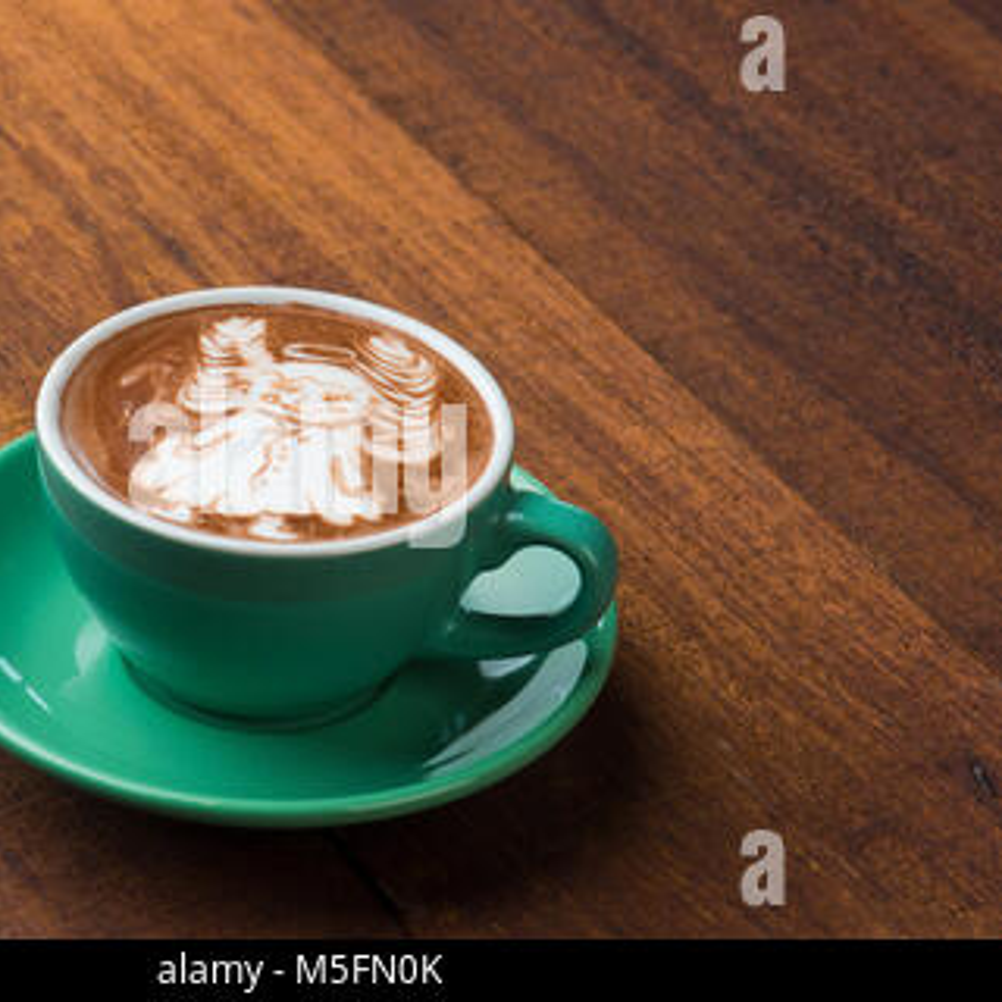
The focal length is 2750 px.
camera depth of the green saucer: 22.3 in.
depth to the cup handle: 22.6 in.
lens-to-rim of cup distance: 23.5 in.
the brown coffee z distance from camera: 22.4 in.
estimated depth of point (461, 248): 28.3 in.
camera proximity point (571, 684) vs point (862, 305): Point (571, 684).
